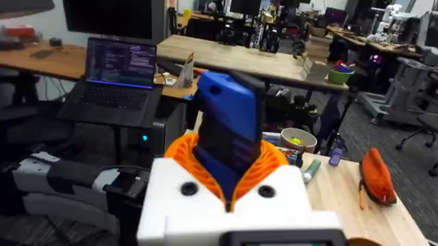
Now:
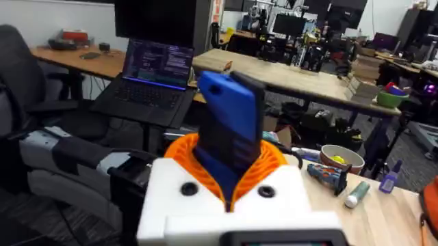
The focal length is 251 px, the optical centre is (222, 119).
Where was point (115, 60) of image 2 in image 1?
[71, 58]
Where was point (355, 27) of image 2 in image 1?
[308, 2]
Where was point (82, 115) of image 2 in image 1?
[43, 119]
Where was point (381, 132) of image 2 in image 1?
[333, 105]
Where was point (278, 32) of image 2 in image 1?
[236, 11]
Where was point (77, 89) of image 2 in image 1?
[31, 91]
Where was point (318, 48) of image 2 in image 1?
[274, 31]
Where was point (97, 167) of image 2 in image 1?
[93, 186]
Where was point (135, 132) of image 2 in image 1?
[100, 127]
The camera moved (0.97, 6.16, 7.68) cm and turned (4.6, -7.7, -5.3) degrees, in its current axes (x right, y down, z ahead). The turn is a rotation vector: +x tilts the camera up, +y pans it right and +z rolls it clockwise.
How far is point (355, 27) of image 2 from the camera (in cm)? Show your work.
Same point in image 1: (308, 2)
Lens distortion: small
Corrected for the turn = (308, 2) rotated by (-4.6, 7.7, 5.3) degrees = (354, 30)
Shift in y = 30 − 27 = 3 px, too small to triangulate
Depth ≈ 568.2 cm
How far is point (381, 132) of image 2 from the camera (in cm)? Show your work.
Same point in image 1: (333, 105)
Lens distortion: small
Corrected for the turn = (333, 105) rotated by (-4.6, 7.7, 5.3) degrees = (376, 138)
Shift in y = 138 − 132 = 6 px, too small to triangulate
Depth ≈ 204.3 cm
